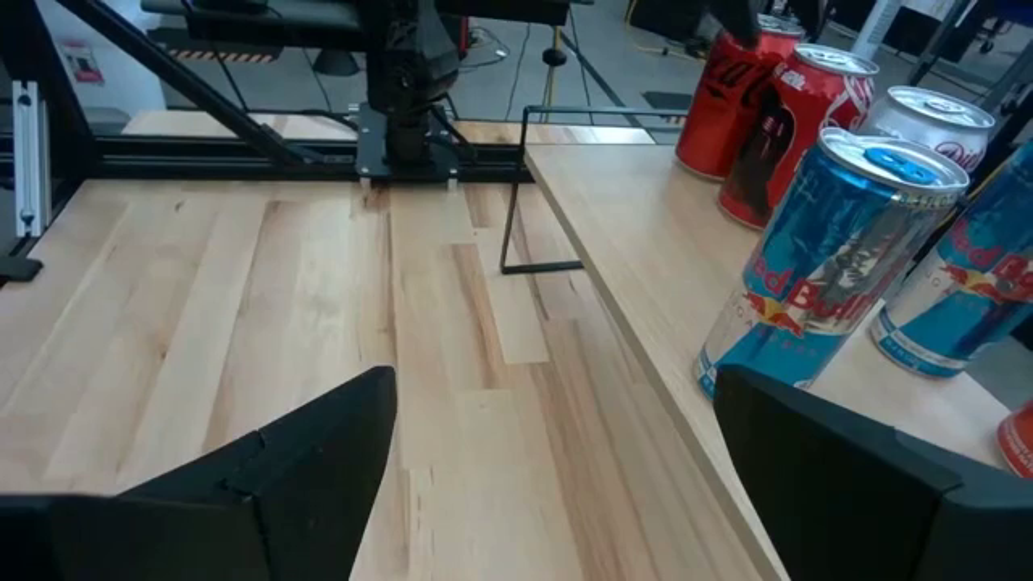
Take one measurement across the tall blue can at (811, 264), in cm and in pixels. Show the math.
Real size ≈ 5.3 cm
Edge pixels: (765, 231), (872, 309)
Apparent size = √((872 - 765)² + (309 - 231)²) = 132 px
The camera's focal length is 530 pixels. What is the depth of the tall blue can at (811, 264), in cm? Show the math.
Distance from the camera = focal length · real size / apparent size = 530 · 5.3 / 132 = 21.3 cm
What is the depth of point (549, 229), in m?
0.627
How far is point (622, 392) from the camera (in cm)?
45.6
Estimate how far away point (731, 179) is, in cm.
40.6
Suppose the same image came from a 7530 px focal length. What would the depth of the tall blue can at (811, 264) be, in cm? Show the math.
Distance from the camera = focal length · real size / apparent size = 7530 · 5.3 / 132 = 302.3 cm
